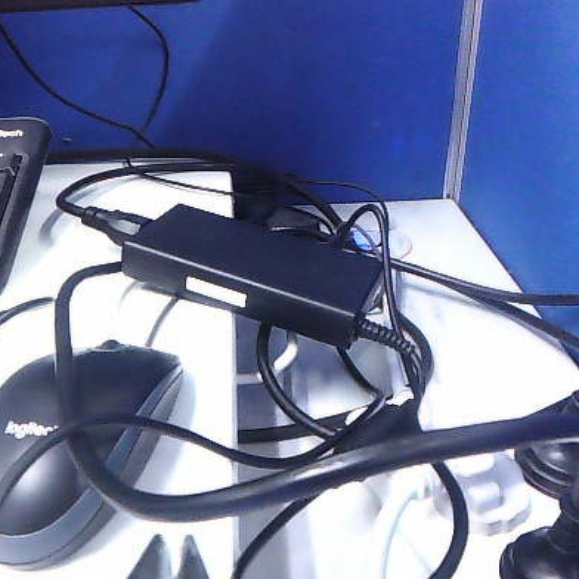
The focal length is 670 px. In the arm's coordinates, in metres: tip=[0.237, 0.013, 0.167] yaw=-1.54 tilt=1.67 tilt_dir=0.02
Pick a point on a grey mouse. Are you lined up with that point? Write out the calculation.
Grey mouse: pixel (24, 485)
Going straight down, the gripper lands: below the image
Gap right in the image ≈ -0.062 m
Gap up in the image ≈ 0.090 m
Image right, in the arm's axes = (cos(yaw), sin(yaw)) = (cos(-1.54), sin(-1.54)) = (0.031, -1.000)
Image up, in the arm's axes = (-sin(yaw), cos(yaw)) = (1.000, 0.031)
Move = gap right × image right + gap up × image up = -0.062 × (0.031, -1.000) + 0.090 × (1.000, 0.031) = (0.088, 0.065) m
Goal = tip + move = (0.237, 0.013) + (0.088, 0.065) = (0.325, 0.078) m
Distance to move = √(0.088² + 0.065²) = 0.109 m
Lined up (within 0.02 m)? 0.109 ≥ 0.02, so no
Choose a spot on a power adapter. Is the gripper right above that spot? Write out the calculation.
Power adapter: pixel (256, 269)
Going straight down, the gripper lands: below the image
Gap right in the image ≈ 0.011 m
Gap up in the image ≈ 0.240 m
Image right, in the arm's axes = (cos(yaw), sin(yaw)) = (cos(-1.54), sin(-1.54)) = (0.031, -1.000)
Image up, in the arm's axes = (-sin(yaw), cos(yaw)) = (1.000, 0.031)
Move = gap right × image right + gap up × image up = 0.011 × (0.031, -1.000) + 0.240 × (1.000, 0.031) = (0.240, -0.004) m
Goal = tip + move = (0.237, 0.013) + (0.240, -0.004) = (0.477, 0.009) m
Distance to move = √(0.240² + (-0.004)²) = 0.240 m
Lined up (within 0.02 m)? 0.240 ≥ 0.02, so no
